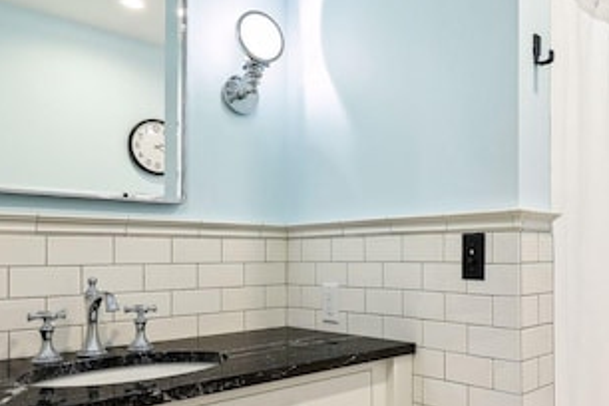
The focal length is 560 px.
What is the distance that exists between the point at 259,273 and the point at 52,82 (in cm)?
77

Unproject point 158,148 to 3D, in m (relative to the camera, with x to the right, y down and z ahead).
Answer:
(-0.40, -0.15, 1.74)

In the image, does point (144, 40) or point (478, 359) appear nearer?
point (478, 359)

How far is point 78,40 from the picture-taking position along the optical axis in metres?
1.68

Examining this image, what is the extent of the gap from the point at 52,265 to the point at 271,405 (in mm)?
680

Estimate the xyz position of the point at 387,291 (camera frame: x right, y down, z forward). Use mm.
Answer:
(238, 251, 1546)

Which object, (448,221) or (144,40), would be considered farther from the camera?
(144,40)

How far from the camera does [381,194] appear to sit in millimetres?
1633

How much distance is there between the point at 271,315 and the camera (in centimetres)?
190

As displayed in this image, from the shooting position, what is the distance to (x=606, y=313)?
1.69m

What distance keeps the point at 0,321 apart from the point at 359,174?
0.97 m

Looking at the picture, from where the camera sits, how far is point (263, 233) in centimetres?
191

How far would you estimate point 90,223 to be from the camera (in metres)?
1.60

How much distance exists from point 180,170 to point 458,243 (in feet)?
2.80

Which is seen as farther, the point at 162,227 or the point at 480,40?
the point at 162,227

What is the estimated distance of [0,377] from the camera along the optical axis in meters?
1.29

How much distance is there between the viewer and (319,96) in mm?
1891

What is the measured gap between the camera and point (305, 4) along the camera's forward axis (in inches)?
77.2

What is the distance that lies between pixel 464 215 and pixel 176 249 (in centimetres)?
86

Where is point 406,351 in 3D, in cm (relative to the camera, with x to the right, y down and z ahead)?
(27, 39, 143)

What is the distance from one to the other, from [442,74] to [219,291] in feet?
3.07
